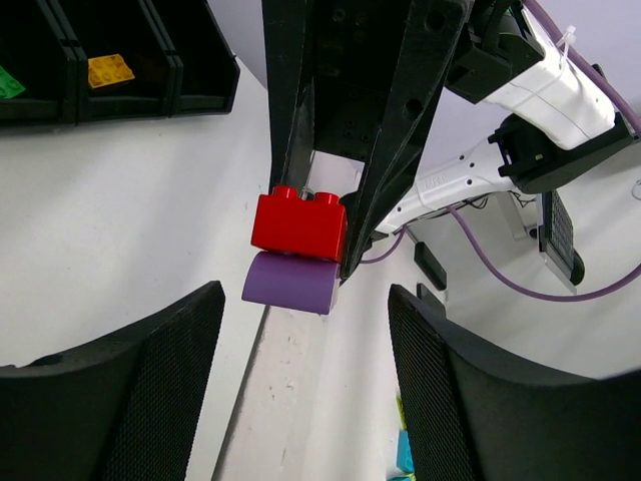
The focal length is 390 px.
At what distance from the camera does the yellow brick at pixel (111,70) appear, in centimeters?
roughly 45.9 cm
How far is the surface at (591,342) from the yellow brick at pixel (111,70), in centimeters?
roughly 176.1 cm
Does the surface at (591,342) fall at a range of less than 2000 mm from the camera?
yes
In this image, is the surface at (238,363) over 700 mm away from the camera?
no
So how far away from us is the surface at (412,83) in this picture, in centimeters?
roughly 15.9 cm
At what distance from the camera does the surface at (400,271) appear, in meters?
roughly 0.967 m
